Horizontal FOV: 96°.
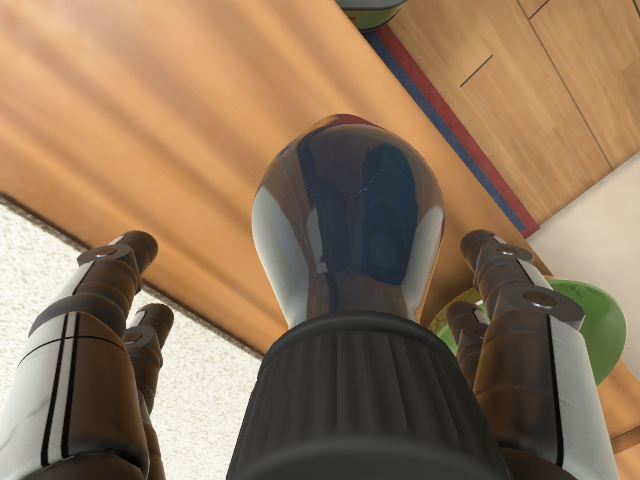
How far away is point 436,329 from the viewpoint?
10.05 inches

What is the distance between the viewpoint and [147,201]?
0.237m

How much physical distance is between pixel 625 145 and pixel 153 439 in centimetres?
150.0

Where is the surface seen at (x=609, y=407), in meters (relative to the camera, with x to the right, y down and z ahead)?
(0.385, 0.223, 0.385)

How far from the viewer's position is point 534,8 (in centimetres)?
82.9

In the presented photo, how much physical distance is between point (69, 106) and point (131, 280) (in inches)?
7.62

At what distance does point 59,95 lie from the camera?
202mm

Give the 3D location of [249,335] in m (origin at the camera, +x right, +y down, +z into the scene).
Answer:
(-0.074, 0.100, 0.303)

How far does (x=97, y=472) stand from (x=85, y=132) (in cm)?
25.2

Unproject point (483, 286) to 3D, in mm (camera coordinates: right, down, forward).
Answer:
(53, 15, 94)

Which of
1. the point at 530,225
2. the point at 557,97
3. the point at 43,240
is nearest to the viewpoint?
the point at 43,240

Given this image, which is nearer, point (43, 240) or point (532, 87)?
point (43, 240)

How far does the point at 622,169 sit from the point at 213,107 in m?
1.415

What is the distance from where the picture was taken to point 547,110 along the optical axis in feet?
3.115

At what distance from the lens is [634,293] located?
2.560 feet

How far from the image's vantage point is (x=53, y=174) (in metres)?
0.225

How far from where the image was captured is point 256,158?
227 mm

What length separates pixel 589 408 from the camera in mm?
46

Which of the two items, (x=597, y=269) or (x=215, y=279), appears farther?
(x=597, y=269)

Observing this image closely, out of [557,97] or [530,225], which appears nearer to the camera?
[557,97]

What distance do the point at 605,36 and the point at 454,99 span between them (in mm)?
459

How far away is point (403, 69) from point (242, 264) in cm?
85.8

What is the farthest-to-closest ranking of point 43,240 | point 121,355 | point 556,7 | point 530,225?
point 530,225 > point 556,7 > point 43,240 > point 121,355
